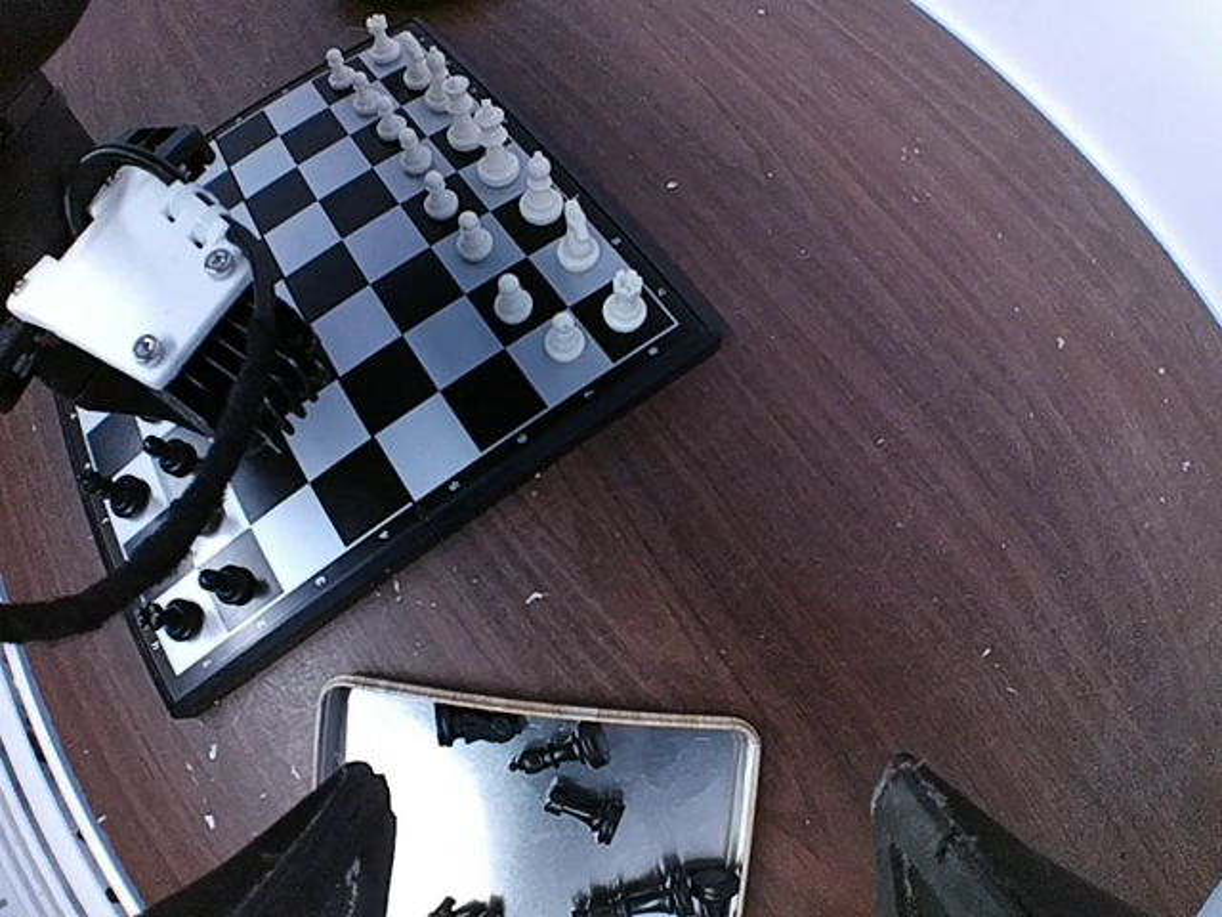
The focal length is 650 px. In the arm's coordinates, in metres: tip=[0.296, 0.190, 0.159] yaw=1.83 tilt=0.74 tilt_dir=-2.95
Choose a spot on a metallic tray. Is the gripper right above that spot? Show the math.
Metallic tray: pixel (478, 839)
Going straight down, the gripper lands at: (608, 726)
Gap right in the image ≈ -0.051 m
Gap up in the image ≈ -0.049 m
Image right, in the arm's axes = (cos(yaw), sin(yaw)) = (cos(1.83), sin(1.83)) = (-0.256, 0.967)
Image up, in the arm's axes = (-sin(yaw), cos(yaw)) = (-0.967, -0.256)
Move = gap right × image right + gap up × image up = -0.051 × (-0.256, 0.967) + (-0.049) × (-0.967, -0.256) = (0.060, -0.037) m
New position = tip + move = (0.296, 0.190) + (0.060, -0.037) = (0.356, 0.153) m
Distance to move = √(0.060² + (-0.037)²) = 0.070 m
Lined up (within 0.02 m)? 0.070 ≥ 0.02, so no
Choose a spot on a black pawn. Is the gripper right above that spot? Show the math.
Black pawn: pixel (587, 749)
Going straight down, the gripper lands at: (608, 726)
Gap right in the image ≈ -0.008 m
Gap up in the image ≈ -0.008 m
Image right, in the arm's axes = (cos(yaw), sin(yaw)) = (cos(1.83), sin(1.83)) = (-0.256, 0.967)
Image up, in the arm's axes = (-sin(yaw), cos(yaw)) = (-0.967, -0.256)
Move = gap right × image right + gap up × image up = -0.008 × (-0.256, 0.967) + (-0.008) × (-0.967, -0.256) = (0.010, -0.006) m
New position = tip + move = (0.296, 0.190) + (0.010, -0.006) = (0.306, 0.184) m
Distance to move = √(0.010² + (-0.006)²) = 0.012 m
Lined up (within 0.02 m)? 0.012 < 0.02, so yes
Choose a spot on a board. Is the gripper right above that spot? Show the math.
Board: pixel (447, 405)
Going straight down, the gripper lands at: (608, 726)
Gap right in the image ≈ -0.063 m
Gap up in the image ≈ 0.121 m
Image right, in the arm's axes = (cos(yaw), sin(yaw)) = (cos(1.83), sin(1.83)) = (-0.256, 0.967)
Image up, in the arm's axes = (-sin(yaw), cos(yaw)) = (-0.967, -0.256)
Move = gap right × image right + gap up × image up = -0.063 × (-0.256, 0.967) + 0.121 × (-0.967, -0.256) = (-0.101, -0.092) m
New position = tip + move = (0.296, 0.190) + (-0.101, -0.092) = (0.195, 0.098) m
Distance to move = √((-0.101)² + (-0.092)²) = 0.137 m
Lined up (within 0.02 m)? 0.137 ≥ 0.02, so no
